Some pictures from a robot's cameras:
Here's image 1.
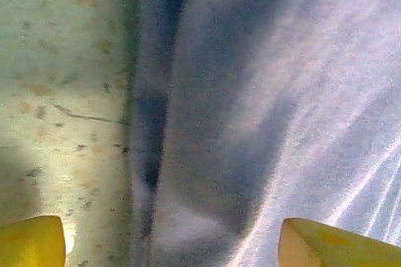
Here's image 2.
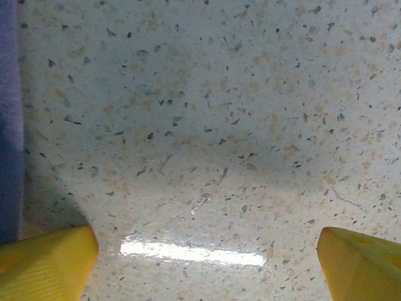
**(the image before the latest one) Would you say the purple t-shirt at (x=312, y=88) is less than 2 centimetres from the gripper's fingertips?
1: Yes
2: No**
2

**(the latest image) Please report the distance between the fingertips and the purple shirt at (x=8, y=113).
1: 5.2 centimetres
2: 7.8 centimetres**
2

